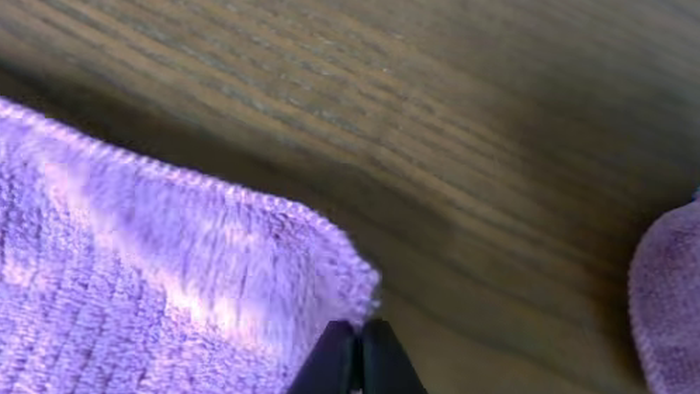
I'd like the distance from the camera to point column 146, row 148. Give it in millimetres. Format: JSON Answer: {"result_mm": 141}
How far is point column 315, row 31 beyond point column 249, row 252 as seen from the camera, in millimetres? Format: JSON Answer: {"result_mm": 25}
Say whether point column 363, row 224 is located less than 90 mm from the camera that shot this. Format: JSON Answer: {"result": false}
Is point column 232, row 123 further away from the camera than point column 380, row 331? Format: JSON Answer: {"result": true}
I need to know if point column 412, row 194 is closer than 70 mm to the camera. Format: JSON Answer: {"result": false}
